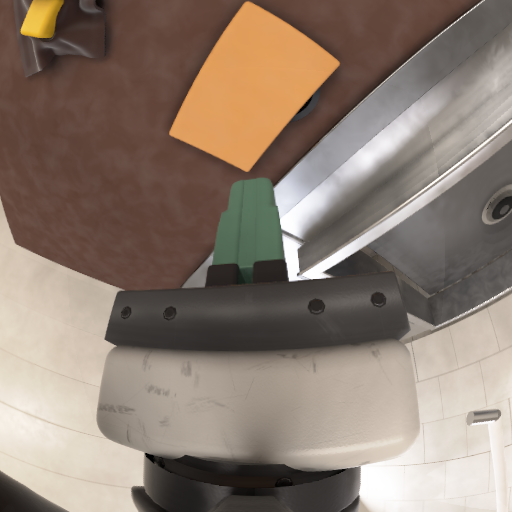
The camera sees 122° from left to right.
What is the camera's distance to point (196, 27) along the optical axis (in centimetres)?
19.4

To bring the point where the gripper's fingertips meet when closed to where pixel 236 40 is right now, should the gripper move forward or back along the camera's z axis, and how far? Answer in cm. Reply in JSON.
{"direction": "forward", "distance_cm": 7.3}

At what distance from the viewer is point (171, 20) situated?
0.594 ft

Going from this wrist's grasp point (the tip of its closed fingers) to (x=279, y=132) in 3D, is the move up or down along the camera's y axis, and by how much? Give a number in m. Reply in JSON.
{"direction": "up", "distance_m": 0.148}

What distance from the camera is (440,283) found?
89.1 centimetres

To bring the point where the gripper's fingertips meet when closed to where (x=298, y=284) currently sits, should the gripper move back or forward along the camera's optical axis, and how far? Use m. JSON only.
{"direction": "back", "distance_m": 0.061}

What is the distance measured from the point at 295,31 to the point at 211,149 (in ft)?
0.677

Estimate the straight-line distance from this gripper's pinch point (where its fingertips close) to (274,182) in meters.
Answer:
0.293

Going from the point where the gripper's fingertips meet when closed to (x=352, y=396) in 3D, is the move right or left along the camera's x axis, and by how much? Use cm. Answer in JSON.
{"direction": "right", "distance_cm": 2.2}

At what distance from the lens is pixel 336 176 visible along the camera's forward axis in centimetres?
38.5

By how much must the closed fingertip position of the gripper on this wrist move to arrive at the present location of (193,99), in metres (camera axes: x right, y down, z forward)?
(-0.083, -0.180, 0.136)

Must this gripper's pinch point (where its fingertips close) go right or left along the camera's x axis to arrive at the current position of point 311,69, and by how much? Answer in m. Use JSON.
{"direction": "right", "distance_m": 0.068}

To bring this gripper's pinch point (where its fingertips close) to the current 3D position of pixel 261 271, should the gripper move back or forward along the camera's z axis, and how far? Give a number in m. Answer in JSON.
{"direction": "back", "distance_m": 0.050}

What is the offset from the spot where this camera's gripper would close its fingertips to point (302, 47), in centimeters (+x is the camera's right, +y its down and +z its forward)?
(5.4, -22.0, 7.7)

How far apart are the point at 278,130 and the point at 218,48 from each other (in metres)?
0.141

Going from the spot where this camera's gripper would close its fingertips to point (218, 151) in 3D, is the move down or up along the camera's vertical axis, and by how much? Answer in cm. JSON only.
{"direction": "up", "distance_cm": 12.9}

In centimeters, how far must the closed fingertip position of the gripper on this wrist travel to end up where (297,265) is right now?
49.3

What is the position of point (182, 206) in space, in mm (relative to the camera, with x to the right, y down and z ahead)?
(-143, -97, 448)

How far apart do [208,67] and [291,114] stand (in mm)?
127

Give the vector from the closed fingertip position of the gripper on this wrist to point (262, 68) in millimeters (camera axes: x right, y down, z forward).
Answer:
(7, -202, 103)
